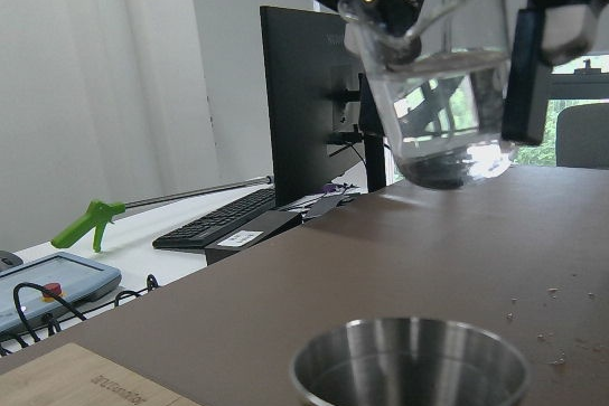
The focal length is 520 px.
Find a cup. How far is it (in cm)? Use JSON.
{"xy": [437, 75], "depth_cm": 14.0}
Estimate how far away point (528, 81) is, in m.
0.148
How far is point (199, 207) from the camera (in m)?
1.427
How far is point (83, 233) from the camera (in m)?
1.073
